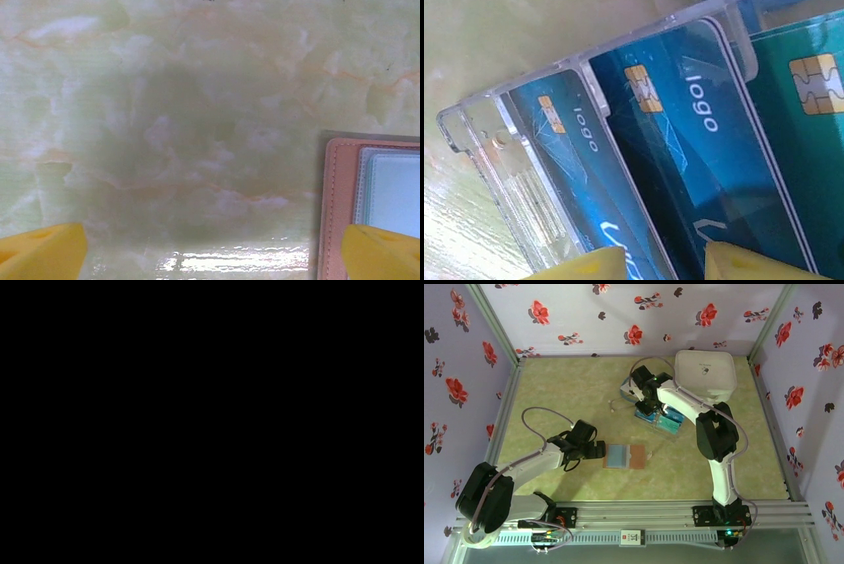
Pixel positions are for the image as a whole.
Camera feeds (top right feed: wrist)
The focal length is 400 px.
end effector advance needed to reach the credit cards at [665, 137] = 0.6 cm
